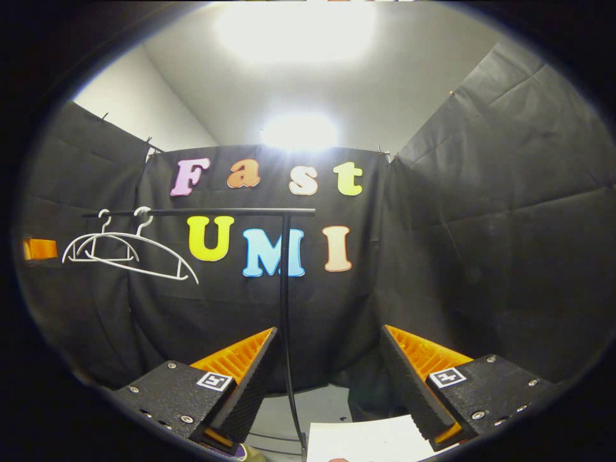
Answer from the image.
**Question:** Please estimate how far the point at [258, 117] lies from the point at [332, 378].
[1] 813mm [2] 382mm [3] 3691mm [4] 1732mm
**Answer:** 3

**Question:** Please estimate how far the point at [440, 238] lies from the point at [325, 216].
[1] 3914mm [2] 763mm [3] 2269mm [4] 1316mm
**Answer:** 2

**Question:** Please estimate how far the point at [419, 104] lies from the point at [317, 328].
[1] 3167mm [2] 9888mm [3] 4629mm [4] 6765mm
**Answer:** 1

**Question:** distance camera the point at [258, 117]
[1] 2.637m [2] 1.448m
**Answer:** 1

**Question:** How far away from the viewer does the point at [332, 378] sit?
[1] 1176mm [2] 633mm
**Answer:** 1

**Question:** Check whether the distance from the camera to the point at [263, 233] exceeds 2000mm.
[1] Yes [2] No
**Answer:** 2

